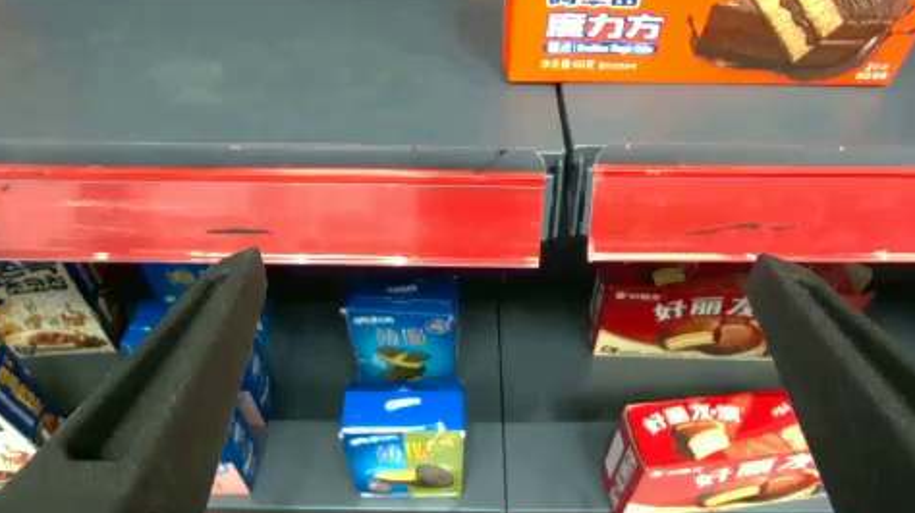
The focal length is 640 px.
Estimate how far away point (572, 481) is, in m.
0.578
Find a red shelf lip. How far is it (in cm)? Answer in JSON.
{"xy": [728, 213], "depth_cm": 26.0}
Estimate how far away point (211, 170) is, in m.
0.253
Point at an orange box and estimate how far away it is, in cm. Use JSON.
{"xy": [630, 12], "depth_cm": 26.1}
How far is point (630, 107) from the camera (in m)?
0.274
